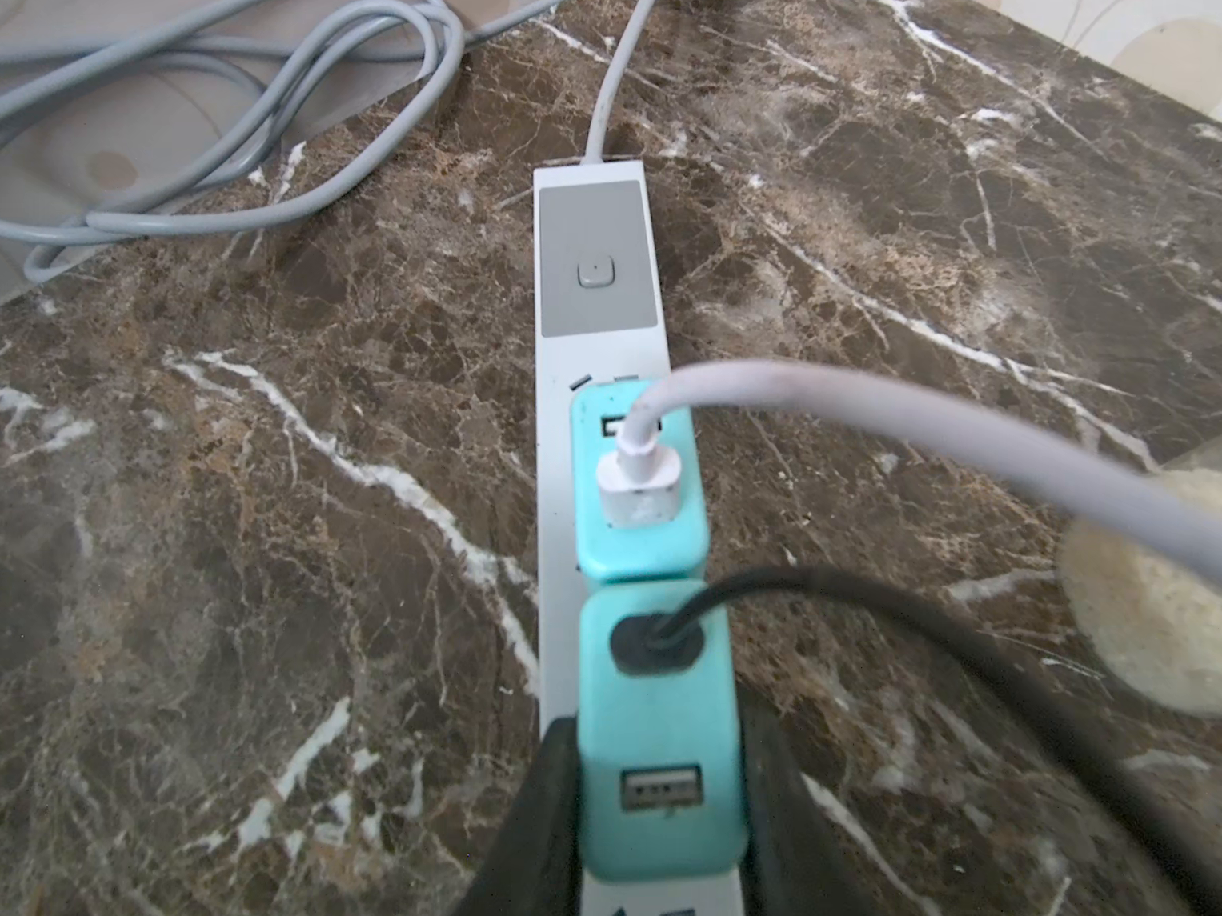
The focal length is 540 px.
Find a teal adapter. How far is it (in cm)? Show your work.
Location: (662, 784)
Edge pixels: (578, 736), (739, 723)
Apparent size = sqrt((739 - 578)**2 + (736 - 723)**2) = 162 px
Physical size ~ 2.5 cm
Distance = focal length * physical size / apparent size = 540 * 2.5 / 162 = 8.3 cm
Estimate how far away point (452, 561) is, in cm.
17.6
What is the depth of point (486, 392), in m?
0.20
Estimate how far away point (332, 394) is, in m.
0.20
